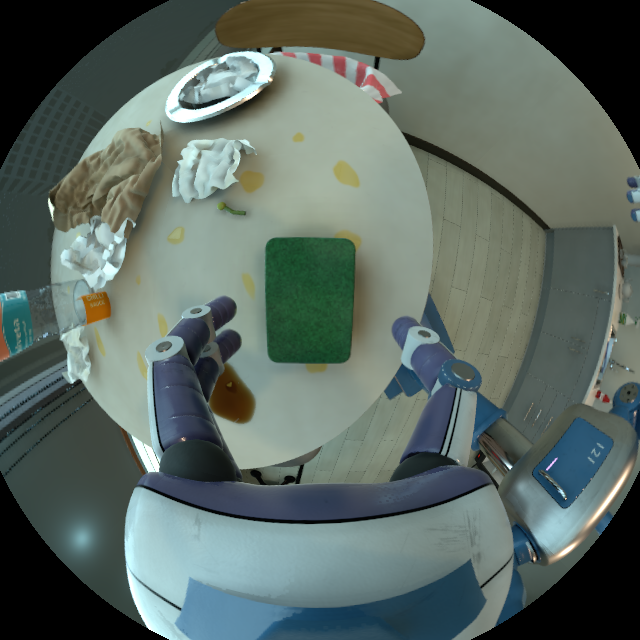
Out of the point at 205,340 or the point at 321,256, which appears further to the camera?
the point at 321,256

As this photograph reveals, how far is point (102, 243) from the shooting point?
13.8 centimetres

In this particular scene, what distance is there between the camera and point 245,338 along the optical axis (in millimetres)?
189

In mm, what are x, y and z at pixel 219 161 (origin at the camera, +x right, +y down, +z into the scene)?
(-86, -135, 132)

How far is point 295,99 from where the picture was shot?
13.4cm

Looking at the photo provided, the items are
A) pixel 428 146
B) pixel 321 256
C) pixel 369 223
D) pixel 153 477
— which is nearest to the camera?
pixel 153 477

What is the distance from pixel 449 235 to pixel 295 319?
1488 mm

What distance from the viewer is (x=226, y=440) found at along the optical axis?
217mm

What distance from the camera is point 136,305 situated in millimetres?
175

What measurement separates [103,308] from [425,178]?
1643mm

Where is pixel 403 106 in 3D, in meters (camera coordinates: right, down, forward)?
(0.462, -1.180, 0.685)

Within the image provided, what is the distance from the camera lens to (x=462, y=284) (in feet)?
4.16

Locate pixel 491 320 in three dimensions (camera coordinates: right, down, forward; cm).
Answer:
(139.7, 0.4, 134.4)

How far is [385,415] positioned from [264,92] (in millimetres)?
1760

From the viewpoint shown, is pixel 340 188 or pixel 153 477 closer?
pixel 153 477

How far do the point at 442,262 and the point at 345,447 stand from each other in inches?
62.77

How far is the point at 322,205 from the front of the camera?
16.5 cm

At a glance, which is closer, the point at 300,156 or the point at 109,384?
the point at 300,156

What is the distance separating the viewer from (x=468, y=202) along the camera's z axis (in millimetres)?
1131

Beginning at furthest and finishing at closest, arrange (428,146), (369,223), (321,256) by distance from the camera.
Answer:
(428,146) → (369,223) → (321,256)

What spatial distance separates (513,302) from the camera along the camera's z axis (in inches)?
51.97

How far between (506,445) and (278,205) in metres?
0.79

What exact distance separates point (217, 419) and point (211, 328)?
16.9cm
